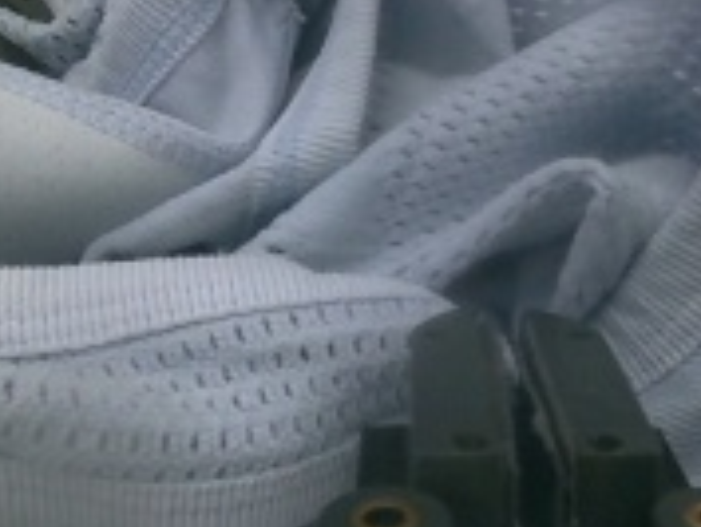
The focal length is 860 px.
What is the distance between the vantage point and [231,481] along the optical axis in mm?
96

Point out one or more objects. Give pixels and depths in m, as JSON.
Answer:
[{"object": "garment", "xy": [176, 390], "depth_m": 0.095}]

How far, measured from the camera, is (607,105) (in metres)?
0.122

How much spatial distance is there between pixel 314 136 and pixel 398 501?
0.071 m

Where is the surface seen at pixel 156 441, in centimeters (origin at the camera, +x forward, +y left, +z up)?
(9.2, 2.0, -1.9)

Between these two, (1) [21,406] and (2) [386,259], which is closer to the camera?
(1) [21,406]

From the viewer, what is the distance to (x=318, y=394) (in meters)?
0.101

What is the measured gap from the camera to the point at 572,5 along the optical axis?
0.140 metres

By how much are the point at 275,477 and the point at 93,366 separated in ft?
0.077

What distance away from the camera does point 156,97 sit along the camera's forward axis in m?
0.152

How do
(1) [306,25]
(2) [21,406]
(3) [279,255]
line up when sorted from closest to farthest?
(2) [21,406] → (3) [279,255] → (1) [306,25]

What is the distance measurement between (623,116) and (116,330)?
76 millimetres

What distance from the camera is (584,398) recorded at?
8.1 cm

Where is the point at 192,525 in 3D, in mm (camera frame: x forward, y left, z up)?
(96, 18, -29)

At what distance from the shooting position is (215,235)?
0.414 feet

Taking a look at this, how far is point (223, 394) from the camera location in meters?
0.096

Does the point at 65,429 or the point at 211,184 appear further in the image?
the point at 211,184
